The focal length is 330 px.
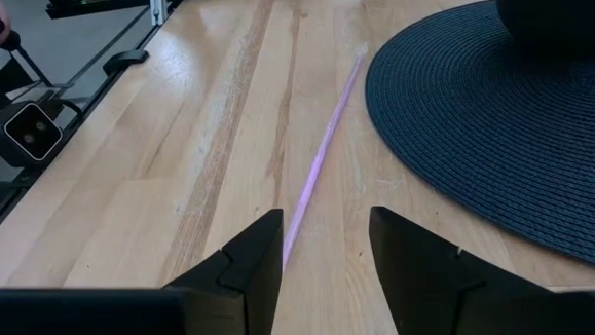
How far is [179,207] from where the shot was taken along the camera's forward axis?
0.256 meters

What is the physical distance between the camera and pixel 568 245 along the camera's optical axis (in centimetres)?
19.1

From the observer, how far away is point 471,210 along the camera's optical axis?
216mm

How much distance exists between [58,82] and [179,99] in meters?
2.473

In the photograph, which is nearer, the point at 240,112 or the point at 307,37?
the point at 240,112

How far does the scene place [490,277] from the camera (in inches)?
2.43

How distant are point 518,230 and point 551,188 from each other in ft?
0.146

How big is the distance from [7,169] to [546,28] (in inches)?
20.13

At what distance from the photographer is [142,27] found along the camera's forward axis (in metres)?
0.538

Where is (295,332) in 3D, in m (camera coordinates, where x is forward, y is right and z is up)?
(0.181, -0.001, -0.090)

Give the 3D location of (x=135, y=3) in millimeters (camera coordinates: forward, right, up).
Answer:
(619, -310, 313)

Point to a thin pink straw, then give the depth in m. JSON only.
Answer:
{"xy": [324, 150], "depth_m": 0.276}

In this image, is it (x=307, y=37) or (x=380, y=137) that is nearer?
(x=380, y=137)

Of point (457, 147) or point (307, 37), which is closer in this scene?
point (457, 147)

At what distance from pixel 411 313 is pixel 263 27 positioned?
1.507ft

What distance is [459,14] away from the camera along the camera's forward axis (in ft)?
1.313

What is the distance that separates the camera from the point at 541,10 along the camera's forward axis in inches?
10.79

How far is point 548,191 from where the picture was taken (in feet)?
0.710
